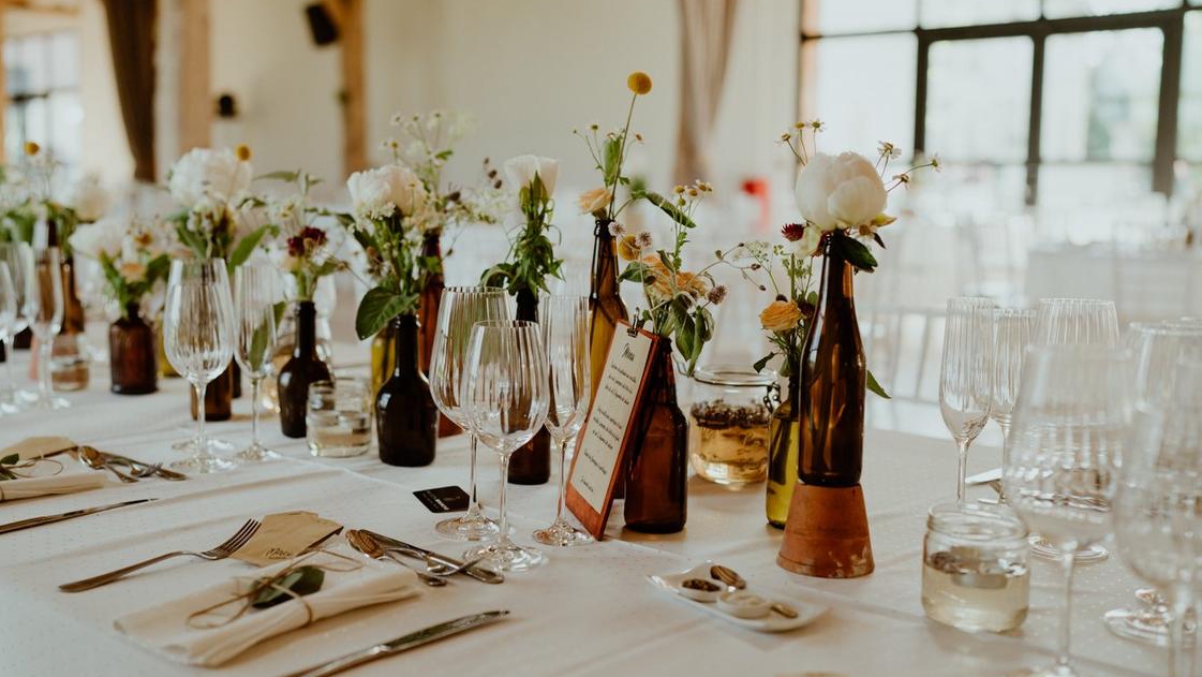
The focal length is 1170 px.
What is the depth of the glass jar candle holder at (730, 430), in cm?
153.3
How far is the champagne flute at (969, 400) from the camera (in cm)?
129.9
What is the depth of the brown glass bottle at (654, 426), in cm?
130.5
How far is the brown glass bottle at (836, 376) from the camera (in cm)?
117.1
